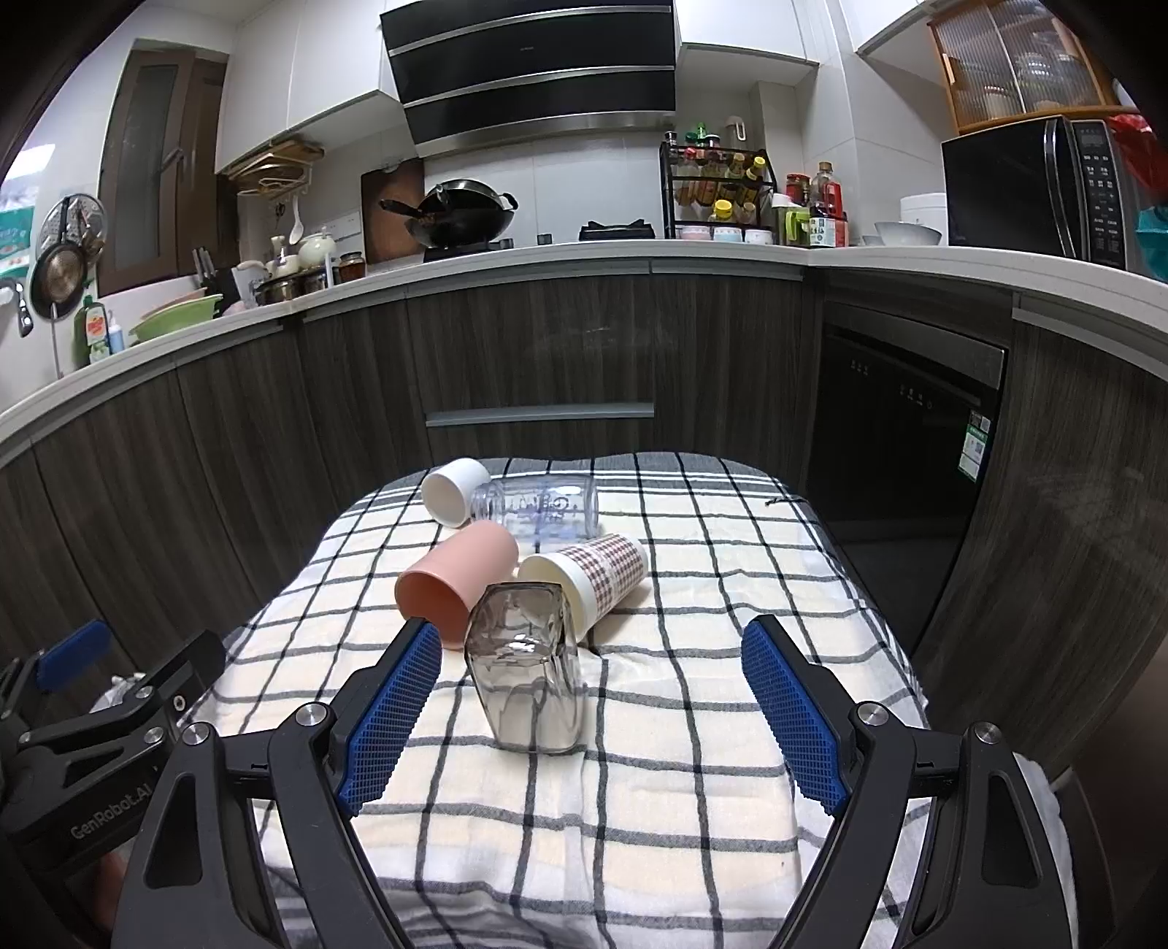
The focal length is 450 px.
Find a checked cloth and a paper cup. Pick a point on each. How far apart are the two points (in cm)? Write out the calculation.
Checked cloth: pixel (675, 828), depth ≈ 19.8 cm
Paper cup: pixel (447, 489), depth ≈ 48.9 cm
Difference across the image ≈ 28.6 cm
Depth difference = 48.9 − 19.8 = 29.1 cm
Total distance = √(difference across the image² + depth difference²) = √(28.6² + 29.1²) = 40.8 cm
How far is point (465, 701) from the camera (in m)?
0.290
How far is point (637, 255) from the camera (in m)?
0.882
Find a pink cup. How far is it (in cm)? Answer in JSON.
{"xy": [439, 591], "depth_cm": 33.3}
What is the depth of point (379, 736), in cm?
7.2
